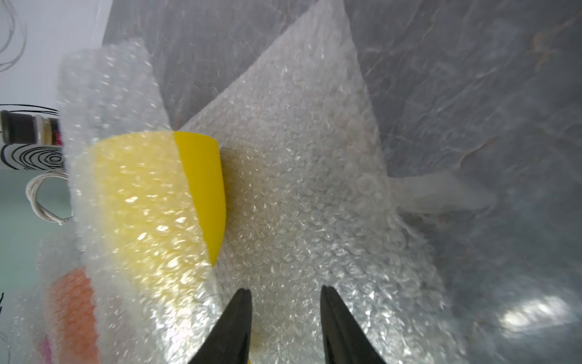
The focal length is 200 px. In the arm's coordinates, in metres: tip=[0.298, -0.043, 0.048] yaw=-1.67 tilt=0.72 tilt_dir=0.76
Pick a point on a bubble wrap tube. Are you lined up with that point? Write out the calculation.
Bubble wrap tube: pixel (316, 229)
Going straight down, the gripper lands at: (324, 265)
Error right in the picture ≈ -0.007 m
Error up in the picture ≈ 0.020 m
Picture right, in the arm's axes = (cos(yaw), sin(yaw)) = (cos(-1.67), sin(-1.67)) = (-0.099, -0.995)
Picture up, in the arm's axes = (-sin(yaw), cos(yaw)) = (0.995, -0.099)
Move = error right · picture right + error up · picture up = -0.007 · (-0.099, -0.995) + 0.020 · (0.995, -0.099) = (0.021, 0.005) m
Goal = tip + move = (0.298, -0.043) + (0.021, 0.005) = (0.319, -0.038) m
Length of the move = √(0.021² + 0.005²) = 0.022 m
Lined up (within 0.02 m)? 0.022 ≥ 0.02, so no
